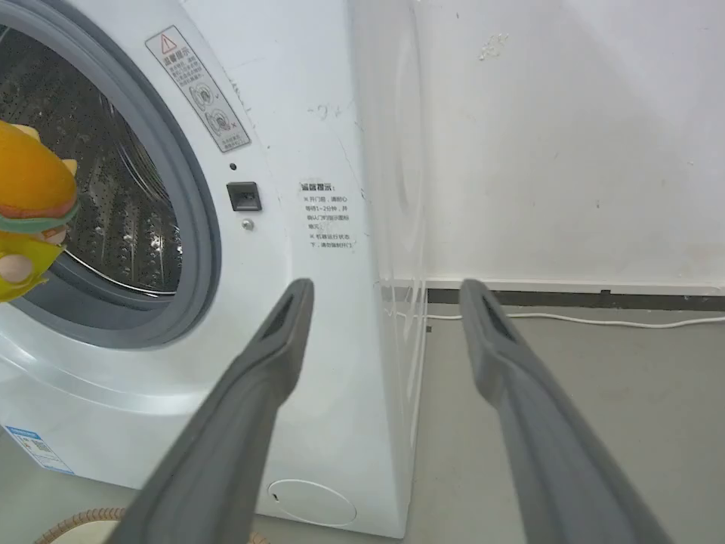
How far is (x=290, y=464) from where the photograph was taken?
16.67 inches

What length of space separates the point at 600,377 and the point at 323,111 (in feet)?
2.344

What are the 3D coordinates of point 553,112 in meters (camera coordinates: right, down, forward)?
(0.350, -0.292, 0.648)

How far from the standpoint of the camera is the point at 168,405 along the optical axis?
0.426 meters

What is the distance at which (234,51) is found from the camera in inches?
8.10

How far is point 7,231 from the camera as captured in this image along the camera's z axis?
244 mm

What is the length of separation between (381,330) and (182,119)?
0.689ft

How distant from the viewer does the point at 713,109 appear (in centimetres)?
59.1

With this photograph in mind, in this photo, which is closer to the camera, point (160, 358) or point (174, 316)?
point (174, 316)

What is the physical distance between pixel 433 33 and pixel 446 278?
1.632 feet

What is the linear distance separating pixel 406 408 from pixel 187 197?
1.097ft

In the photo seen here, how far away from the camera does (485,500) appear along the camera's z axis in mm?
520

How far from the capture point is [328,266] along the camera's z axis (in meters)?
0.267

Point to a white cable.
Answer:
[613, 323]

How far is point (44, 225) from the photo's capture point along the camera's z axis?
25.7 cm

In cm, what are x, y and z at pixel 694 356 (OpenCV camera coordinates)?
(64.6, 16.4, 67.3)

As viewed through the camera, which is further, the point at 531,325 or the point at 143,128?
the point at 531,325

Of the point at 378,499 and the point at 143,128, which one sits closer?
the point at 143,128
